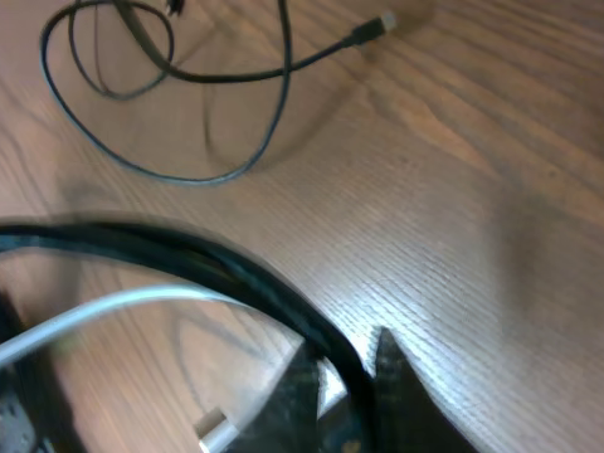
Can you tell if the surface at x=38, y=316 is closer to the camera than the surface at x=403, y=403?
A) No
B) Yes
A
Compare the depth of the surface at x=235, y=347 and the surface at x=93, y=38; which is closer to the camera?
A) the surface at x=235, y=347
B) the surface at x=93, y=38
A
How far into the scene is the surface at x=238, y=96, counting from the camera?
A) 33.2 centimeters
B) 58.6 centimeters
A
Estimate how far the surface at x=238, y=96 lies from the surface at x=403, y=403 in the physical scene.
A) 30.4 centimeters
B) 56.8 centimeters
A
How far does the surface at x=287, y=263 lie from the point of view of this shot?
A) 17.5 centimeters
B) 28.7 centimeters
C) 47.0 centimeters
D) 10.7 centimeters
B
